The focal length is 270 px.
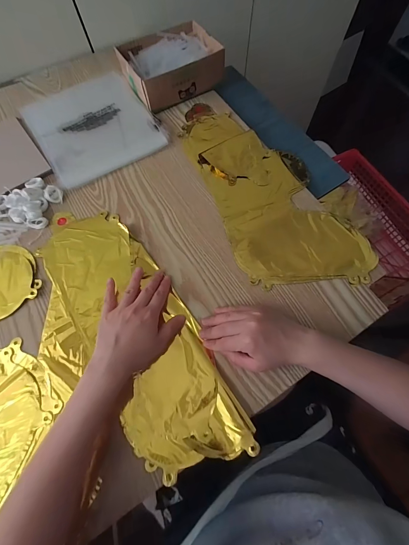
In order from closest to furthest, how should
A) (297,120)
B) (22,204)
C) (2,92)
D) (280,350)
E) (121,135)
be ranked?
(280,350) → (22,204) → (121,135) → (2,92) → (297,120)

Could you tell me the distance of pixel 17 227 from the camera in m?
0.455

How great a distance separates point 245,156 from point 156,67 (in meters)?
0.266

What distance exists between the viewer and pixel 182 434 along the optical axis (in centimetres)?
34.6

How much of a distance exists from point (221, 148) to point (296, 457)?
0.549 m

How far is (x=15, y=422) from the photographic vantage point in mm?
364

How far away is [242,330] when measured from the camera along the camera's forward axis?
1.137ft

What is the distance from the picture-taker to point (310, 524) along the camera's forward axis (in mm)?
265

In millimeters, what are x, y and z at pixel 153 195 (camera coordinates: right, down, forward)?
(-91, -138, 474)

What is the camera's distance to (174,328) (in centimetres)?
38.1

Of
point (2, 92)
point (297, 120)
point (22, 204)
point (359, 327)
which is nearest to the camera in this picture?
point (359, 327)

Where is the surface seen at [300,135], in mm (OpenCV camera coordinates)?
(203, -290, 536)

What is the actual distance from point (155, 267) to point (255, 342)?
19.0 cm

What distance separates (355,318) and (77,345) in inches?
15.84

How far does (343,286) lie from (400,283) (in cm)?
44.2

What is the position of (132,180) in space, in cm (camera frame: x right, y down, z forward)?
(-13.0, -17.0, 48.5)

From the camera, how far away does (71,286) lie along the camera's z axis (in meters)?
0.420

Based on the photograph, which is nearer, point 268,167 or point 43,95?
point 268,167

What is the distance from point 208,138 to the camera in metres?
0.507

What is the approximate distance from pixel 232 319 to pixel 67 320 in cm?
24.1

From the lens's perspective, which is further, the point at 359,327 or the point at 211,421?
the point at 359,327

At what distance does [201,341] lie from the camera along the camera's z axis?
388 mm

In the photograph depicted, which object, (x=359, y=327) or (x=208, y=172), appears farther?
(x=208, y=172)
